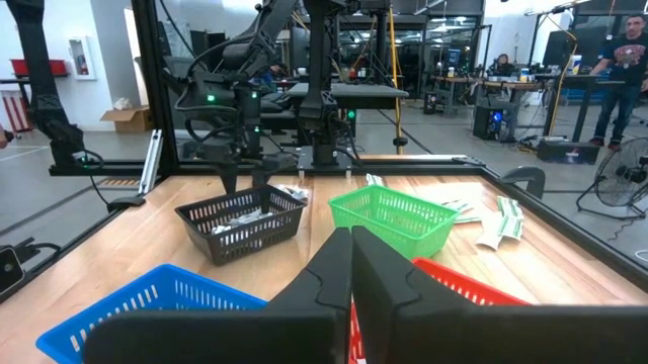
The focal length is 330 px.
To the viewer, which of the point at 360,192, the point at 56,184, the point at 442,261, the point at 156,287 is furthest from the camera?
the point at 56,184

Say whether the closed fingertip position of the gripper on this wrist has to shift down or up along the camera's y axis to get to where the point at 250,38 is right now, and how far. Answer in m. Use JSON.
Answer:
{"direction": "up", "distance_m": 0.255}

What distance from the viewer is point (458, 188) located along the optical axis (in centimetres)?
69.6

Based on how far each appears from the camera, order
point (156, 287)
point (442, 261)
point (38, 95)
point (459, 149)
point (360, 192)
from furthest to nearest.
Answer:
point (459, 149)
point (38, 95)
point (360, 192)
point (442, 261)
point (156, 287)

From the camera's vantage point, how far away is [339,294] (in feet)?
0.20

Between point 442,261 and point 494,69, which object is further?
point 494,69

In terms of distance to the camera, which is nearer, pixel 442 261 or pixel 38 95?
pixel 442 261

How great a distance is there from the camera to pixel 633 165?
2.40 meters

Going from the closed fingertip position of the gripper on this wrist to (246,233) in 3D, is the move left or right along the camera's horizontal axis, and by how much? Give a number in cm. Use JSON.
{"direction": "left", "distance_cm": 11.1}

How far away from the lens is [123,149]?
3.27 metres

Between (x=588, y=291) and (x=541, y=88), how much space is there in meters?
3.69

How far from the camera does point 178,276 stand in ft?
1.05

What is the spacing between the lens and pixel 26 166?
10.620 ft

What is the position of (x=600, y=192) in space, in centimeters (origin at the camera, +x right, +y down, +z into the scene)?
(211.0, 7.0, 247.1)

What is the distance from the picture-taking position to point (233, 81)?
52.2 cm

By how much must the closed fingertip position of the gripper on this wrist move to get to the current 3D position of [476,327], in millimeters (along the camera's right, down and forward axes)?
(7, -2, -72)

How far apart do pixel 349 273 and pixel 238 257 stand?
0.39m

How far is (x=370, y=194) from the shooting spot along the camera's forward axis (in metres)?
0.55

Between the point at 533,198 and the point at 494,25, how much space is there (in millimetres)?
3993

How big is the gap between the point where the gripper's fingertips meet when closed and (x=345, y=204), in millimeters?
401

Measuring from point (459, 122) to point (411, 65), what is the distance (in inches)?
38.43

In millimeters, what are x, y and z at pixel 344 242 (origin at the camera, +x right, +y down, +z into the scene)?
(6, 16, 90)

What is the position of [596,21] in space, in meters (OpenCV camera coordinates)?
(2.680, -1.586, 3.191)

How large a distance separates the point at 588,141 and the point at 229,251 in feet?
13.82

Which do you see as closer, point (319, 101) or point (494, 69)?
point (319, 101)

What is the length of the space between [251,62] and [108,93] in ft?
14.00

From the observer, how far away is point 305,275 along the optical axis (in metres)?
0.07
